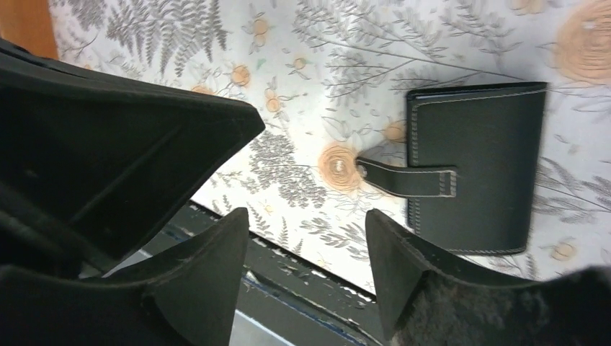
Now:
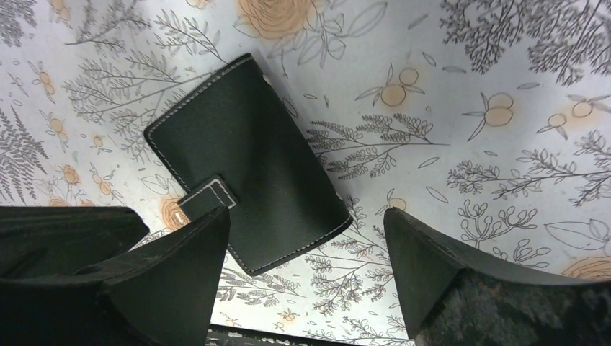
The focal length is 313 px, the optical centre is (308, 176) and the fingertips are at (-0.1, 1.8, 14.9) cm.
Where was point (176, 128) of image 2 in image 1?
[442, 114]
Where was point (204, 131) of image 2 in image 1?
[469, 129]
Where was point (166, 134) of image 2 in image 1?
[429, 113]
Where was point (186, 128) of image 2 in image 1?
[452, 119]
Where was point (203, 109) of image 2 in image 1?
[478, 112]
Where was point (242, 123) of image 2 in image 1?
[507, 140]
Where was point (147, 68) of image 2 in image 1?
[412, 32]
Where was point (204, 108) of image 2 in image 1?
[479, 112]
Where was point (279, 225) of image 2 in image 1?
[470, 221]
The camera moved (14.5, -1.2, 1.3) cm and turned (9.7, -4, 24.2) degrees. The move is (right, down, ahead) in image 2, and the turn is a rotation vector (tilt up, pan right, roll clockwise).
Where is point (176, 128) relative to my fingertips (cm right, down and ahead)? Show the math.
In image 1: (442, 114)
Lens distortion: small
With the camera's turn undone = (442, 114) rotated by (-9.7, 4, -24.2) degrees = (436, 112)
Disparity in x = 436 - 176 = 260 px
Pixels from centre = 436 - 308 = 128 px
Depth = (focal length * move right - pixels from centre * move ahead) / disparity = (313 * 14.5 - 128 * 1.3) / 260 = (4538.5 - 166.4) / 260 = 4372.1 / 260 = 16.8 cm
Right of the camera = (x - centre x) * depth / focal length = (176 - 308) * 16.8 / 313 = -7.1 cm
Down from the camera = (y - centre y) * depth / focal length = (128 - 176) * 16.8 / 313 = -2.6 cm
From the fingertips = (right, down, depth) - fingertips = (-7.1, -2.6, 16.8) - (-0.1, 1.8, 14.9) = (-7.0, -4.4, 1.9) cm
Between the fingers? no
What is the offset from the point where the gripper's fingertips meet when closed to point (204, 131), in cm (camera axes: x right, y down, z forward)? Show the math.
In image 1: (469, 129)
Lens distortion: small
With the camera's turn undone = (469, 129) rotated by (-9.7, 4, -24.2) degrees = (469, 113)
Disparity in x = 469 - 204 = 265 px
Pixels from centre = 469 - 308 = 161 px
Depth = (focal length * move right - pixels from centre * move ahead) / disparity = (313 * 14.5 - 161 * 1.3) / 265 = (4538.5 - 209.3) / 265 = 4329.2 / 265 = 16.3 cm
Right of the camera = (x - centre x) * depth / focal length = (204 - 308) * 16.3 / 313 = -5.4 cm
Down from the camera = (y - centre y) * depth / focal length = (131 - 176) * 16.3 / 313 = -2.3 cm
From the fingertips = (right, down, depth) - fingertips = (-5.4, -2.3, 16.3) - (-0.1, 1.8, 14.9) = (-5.3, -4.1, 1.4) cm
Between the fingers? no
